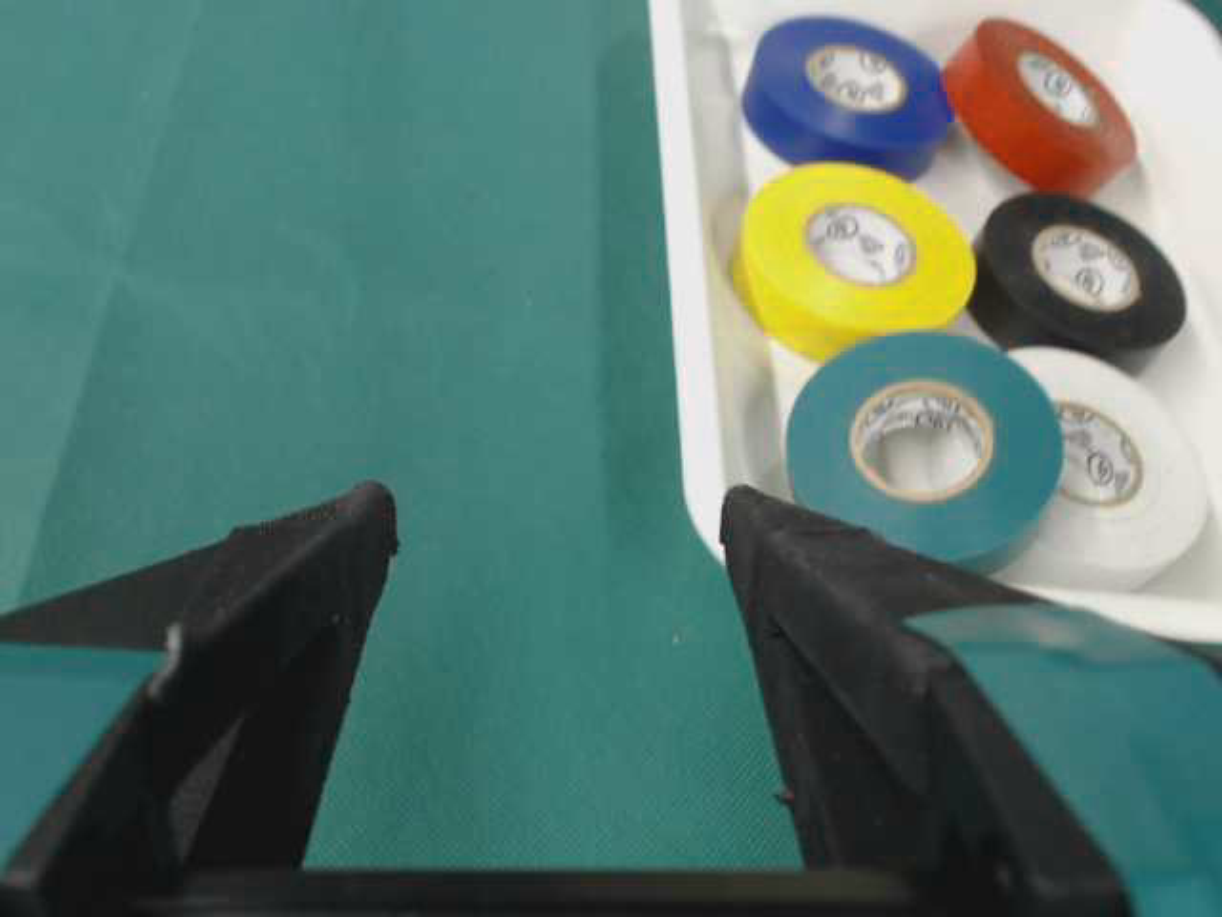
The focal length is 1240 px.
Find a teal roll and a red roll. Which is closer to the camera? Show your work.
Teal roll: pixel (923, 438), depth ≈ 35.4 cm
Red roll: pixel (1033, 106), depth ≈ 42.4 cm
Comparison: 35.4 < 42.4
Closer to the camera: teal roll
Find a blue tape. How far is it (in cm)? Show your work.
Pixel: (854, 119)
Edge pixels: (749, 82), (952, 109)
Span in the image = sqrt((952 - 749)^2 + (109 - 82)^2) = 205 px
Actual span ≈ 7.2 cm
Depth = focal length * actual span / span in the image = 1240 * 7.2 / 205 = 43.6 cm
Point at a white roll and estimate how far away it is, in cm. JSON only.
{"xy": [1131, 505], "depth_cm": 34.5}
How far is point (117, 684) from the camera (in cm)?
8.7
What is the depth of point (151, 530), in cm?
30.8
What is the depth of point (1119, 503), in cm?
34.5
